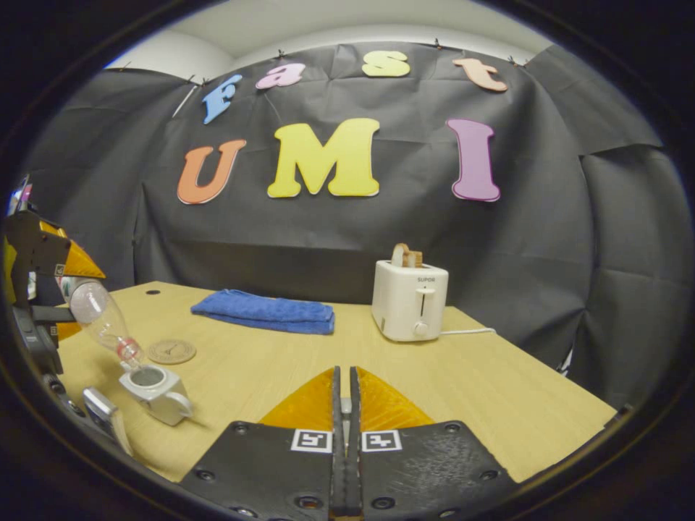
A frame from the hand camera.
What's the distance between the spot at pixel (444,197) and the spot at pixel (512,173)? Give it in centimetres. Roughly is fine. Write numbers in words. Twenty-five centimetres
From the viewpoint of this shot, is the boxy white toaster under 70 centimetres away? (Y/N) Y
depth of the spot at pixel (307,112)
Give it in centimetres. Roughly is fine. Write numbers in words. Sixty-four centimetres
